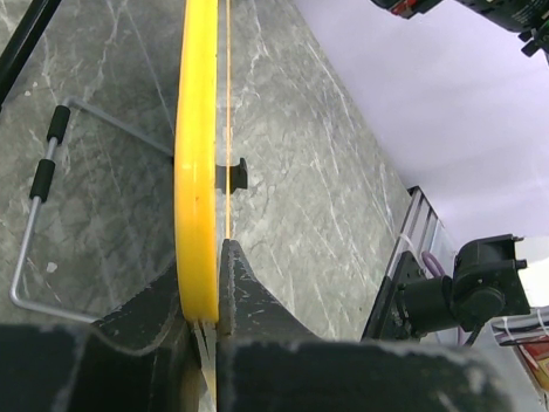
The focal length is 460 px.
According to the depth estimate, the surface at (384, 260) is 623 mm from the camera.
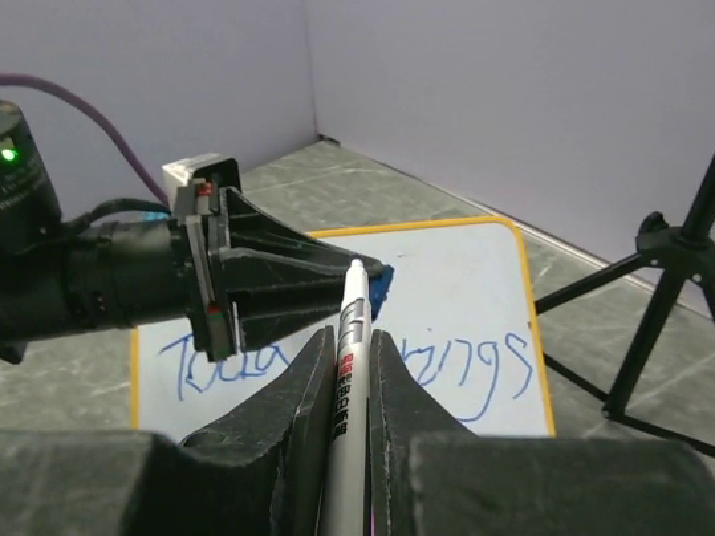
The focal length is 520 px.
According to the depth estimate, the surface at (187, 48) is 838 mm from the camera.
